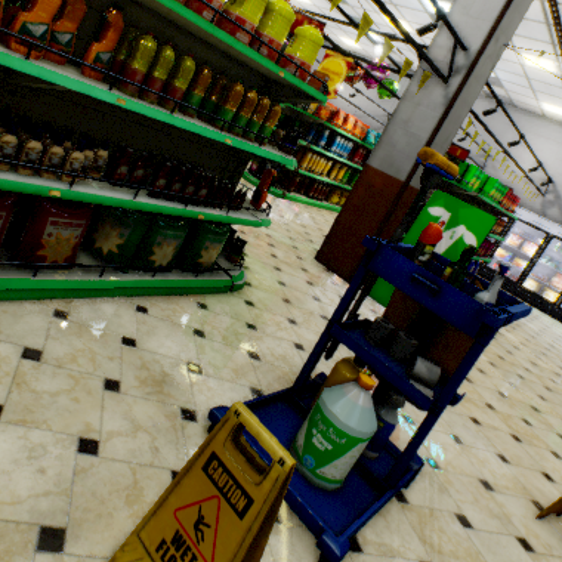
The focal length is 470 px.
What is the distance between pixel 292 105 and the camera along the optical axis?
973cm

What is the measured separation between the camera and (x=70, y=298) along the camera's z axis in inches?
119

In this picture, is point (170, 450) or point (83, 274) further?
point (83, 274)

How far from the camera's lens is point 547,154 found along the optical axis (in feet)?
46.9

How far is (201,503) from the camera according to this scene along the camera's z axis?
1.61m

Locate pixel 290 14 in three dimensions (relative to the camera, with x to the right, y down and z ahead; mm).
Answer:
(68, -1911, 3144)

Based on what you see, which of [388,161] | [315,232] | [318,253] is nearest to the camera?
[388,161]

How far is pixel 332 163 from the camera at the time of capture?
482 inches

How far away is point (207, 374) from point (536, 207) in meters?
14.3

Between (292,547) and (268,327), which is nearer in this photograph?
(292,547)

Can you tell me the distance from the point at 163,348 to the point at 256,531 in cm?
173

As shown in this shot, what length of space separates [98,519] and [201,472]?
1.92ft

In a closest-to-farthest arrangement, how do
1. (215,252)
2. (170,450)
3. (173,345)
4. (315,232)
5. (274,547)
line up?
(274,547) < (170,450) < (173,345) < (215,252) < (315,232)

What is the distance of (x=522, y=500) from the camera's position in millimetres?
3740

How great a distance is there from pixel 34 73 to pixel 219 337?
85.9 inches

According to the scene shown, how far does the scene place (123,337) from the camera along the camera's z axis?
117 inches

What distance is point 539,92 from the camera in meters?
12.0

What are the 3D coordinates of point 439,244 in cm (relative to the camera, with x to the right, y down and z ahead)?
(202, -51, 626)

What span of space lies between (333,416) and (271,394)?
0.59 meters

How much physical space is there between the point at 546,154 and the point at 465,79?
10282mm

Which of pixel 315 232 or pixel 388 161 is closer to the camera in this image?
pixel 388 161

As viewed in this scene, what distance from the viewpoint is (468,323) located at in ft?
8.12

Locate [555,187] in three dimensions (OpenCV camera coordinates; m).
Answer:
(7.97, -2.85, 14.23)
